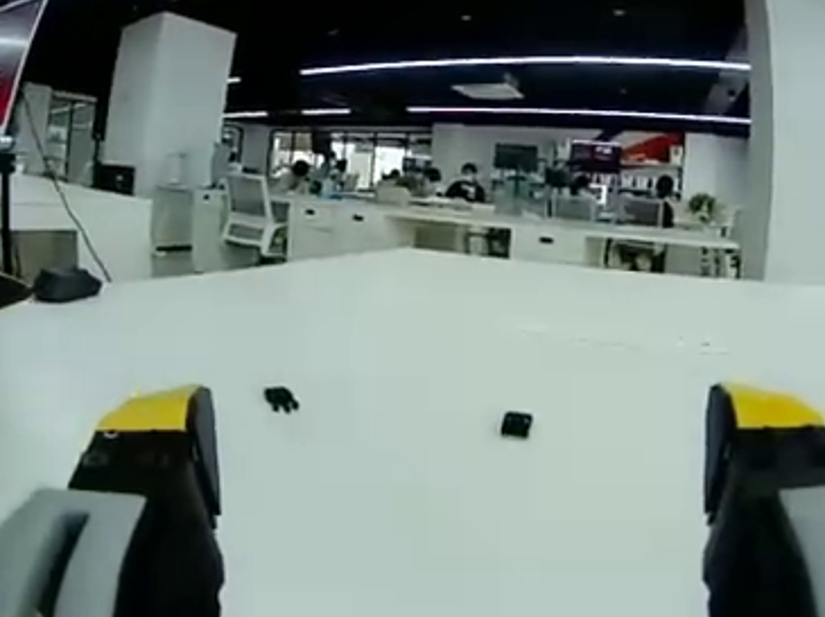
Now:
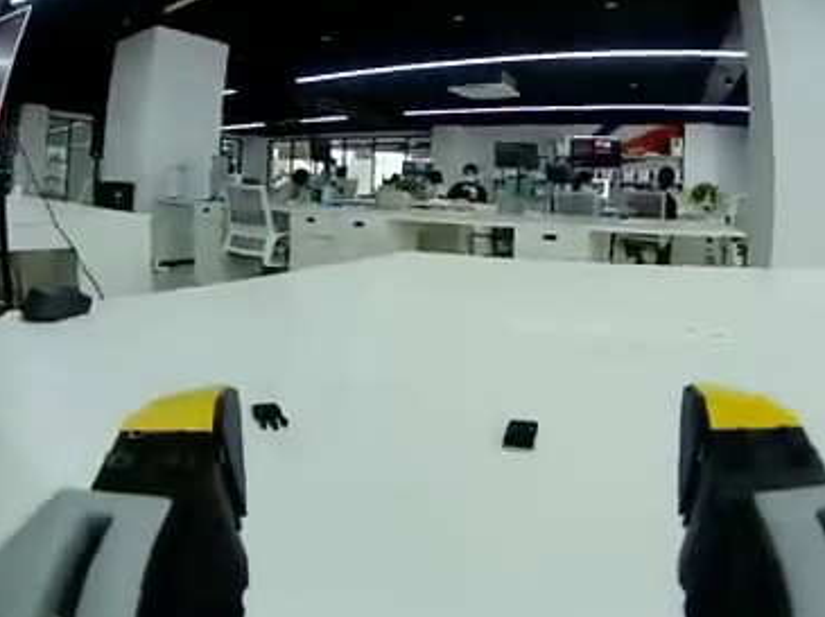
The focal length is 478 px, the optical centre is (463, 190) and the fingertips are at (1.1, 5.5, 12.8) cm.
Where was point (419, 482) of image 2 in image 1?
[421, 468]
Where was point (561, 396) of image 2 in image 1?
[560, 394]
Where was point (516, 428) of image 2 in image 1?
[512, 419]
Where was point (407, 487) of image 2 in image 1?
[410, 472]
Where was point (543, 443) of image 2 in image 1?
[538, 434]
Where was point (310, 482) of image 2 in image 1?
[308, 470]
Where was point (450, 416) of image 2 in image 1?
[450, 410]
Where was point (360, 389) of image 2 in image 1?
[363, 380]
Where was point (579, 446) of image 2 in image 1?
[578, 442]
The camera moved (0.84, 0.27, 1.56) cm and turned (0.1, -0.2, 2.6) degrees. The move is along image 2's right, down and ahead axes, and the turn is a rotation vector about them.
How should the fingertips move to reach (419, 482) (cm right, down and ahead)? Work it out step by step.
In image 1: (421, 468)
Lens distortion: too large to triangulate
Estimated depth ≈ 22.5 cm
Right of the camera ≈ -2.4 cm
Down from the camera ≈ 16.0 cm
From the fingertips = (right, down, depth) - fingertips = (-2.4, 16.0, 22.5) - (1.1, 5.5, 12.8) = (-3.5, 10.5, 9.7) cm
Is that point where the fingertips would close? no
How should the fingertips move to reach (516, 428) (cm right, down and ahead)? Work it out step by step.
In image 1: (512, 419)
Lens distortion: too large to triangulate
Estimated depth ≈ 27.4 cm
Right of the camera ≈ 3.3 cm
Down from the camera ≈ 15.0 cm
From the fingertips = (right, down, depth) - fingertips = (3.3, 15.0, 27.4) - (1.1, 5.5, 12.8) = (2.2, 9.5, 14.6) cm
Is that point where the fingertips would close? no
